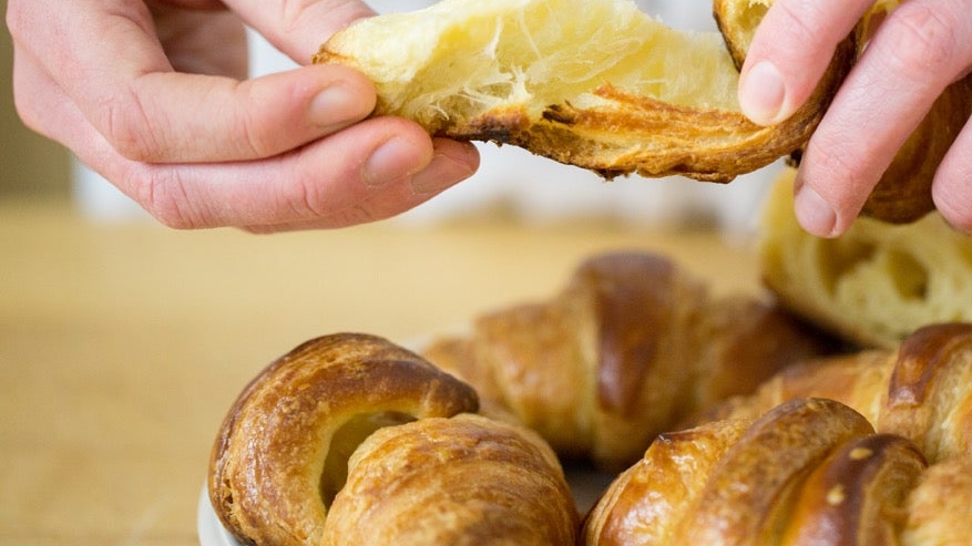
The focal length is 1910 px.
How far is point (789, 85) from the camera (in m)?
0.398
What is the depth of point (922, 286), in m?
0.517
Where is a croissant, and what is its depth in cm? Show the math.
Pixel: (590, 72)
Edges: (314, 60), (840, 75)
Apparent size = sqrt((840 - 314)^2 + (75 - 60)^2) = 526 px
Physical size: about 11.5 cm
Distance from the camera = focal length * physical size / apparent size = 1910 * 11.5 / 526 = 41.8 cm
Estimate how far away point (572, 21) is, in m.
0.419
